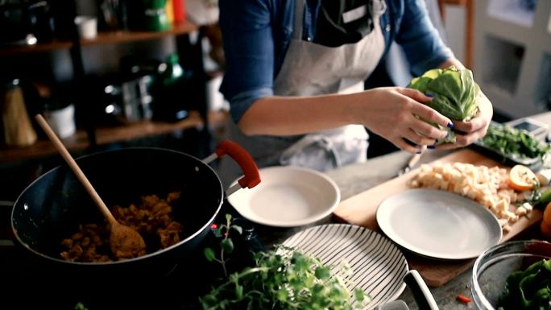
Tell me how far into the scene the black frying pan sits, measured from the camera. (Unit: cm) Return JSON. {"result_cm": 126}
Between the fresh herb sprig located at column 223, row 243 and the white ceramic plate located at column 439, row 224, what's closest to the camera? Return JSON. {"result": "fresh herb sprig"}
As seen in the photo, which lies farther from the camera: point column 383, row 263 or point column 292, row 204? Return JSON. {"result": "point column 292, row 204"}
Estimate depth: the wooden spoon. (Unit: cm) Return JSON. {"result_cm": 113}
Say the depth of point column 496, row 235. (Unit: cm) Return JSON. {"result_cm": 125}
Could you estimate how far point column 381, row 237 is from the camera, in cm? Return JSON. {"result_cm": 124}
